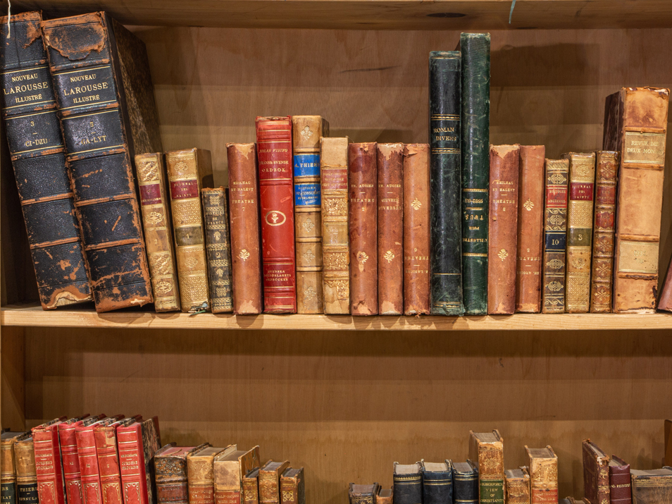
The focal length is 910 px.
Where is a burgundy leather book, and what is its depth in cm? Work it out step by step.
Position in the image: (276, 212)
Edges: (272, 118), (280, 311)
Span in the image = sqrt((280 - 272)**2 + (311 - 118)**2) = 193 px
True span ~ 21.0 cm
Depth = focal length * true span / span in the image = 910 * 21.0 / 193 = 99.0 cm
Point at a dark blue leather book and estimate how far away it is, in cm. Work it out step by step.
Position in the image: (444, 181)
Edges: (442, 51), (446, 314)
Span in the image = sqrt((446 - 442)**2 + (314 - 51)**2) = 263 px
True span ~ 27.9 cm
Depth = focal length * true span / span in the image = 910 * 27.9 / 263 = 96.5 cm
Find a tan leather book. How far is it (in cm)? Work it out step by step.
Position in the image: (637, 192)
Edges: (635, 311), (638, 87)
Span in the image = sqrt((638 - 635)**2 + (311 - 87)**2) = 224 px
True span ~ 24.4 cm
Depth = focal length * true span / span in the image = 910 * 24.4 / 224 = 99.1 cm
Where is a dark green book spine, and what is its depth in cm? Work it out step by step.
Position in the image: (474, 168)
Edges: (474, 33), (474, 312)
Span in the image = 312 - 33 = 279 px
True span ~ 29.7 cm
Depth = focal length * true span / span in the image = 910 * 29.7 / 279 = 96.9 cm
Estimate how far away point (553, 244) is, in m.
0.99
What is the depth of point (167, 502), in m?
1.02
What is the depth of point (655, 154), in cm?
97.6
